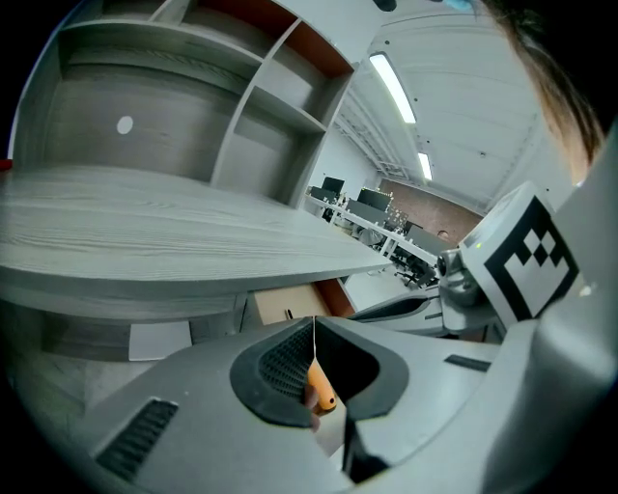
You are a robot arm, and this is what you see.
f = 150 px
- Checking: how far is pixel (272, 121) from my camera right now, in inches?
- Around 15.0in.
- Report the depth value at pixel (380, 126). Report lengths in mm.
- I'd say 2411mm.
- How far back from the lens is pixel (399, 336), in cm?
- It's roughly 6.6cm from the lens.
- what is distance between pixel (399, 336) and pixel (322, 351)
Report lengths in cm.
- Somewhere around 5.4cm.
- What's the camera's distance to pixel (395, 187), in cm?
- That's 439.1cm.
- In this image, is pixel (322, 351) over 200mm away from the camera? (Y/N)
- N
